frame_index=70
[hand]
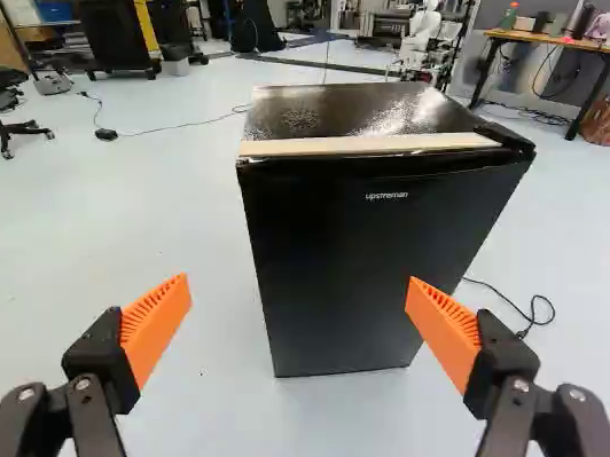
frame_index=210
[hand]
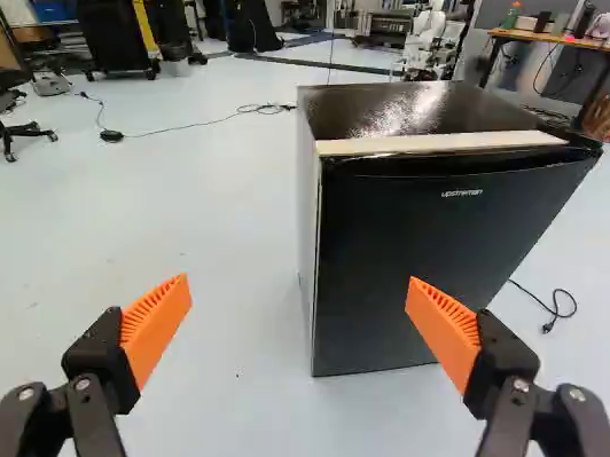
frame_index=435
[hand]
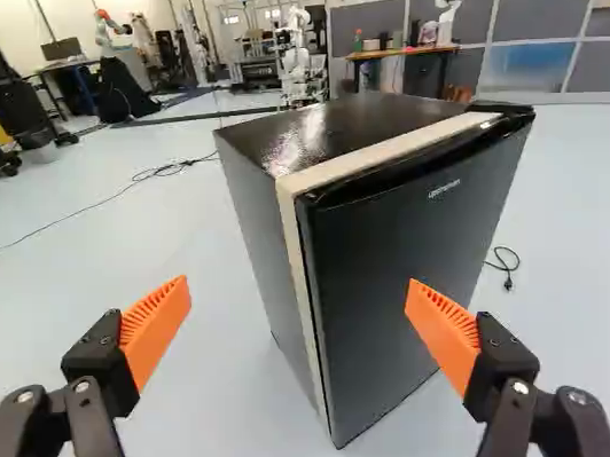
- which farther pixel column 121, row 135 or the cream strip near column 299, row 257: pixel column 121, row 135
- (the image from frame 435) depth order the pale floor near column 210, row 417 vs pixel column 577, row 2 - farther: pixel column 577, row 2
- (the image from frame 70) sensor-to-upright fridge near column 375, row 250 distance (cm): 54
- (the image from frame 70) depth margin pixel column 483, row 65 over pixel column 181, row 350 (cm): 185
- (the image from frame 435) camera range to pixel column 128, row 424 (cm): 86
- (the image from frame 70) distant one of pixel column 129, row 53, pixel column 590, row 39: pixel column 129, row 53
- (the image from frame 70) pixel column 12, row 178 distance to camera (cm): 189
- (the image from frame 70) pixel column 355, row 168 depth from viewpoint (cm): 43
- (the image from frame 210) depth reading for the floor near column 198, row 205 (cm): 165
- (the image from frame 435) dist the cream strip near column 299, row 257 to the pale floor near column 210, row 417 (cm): 77
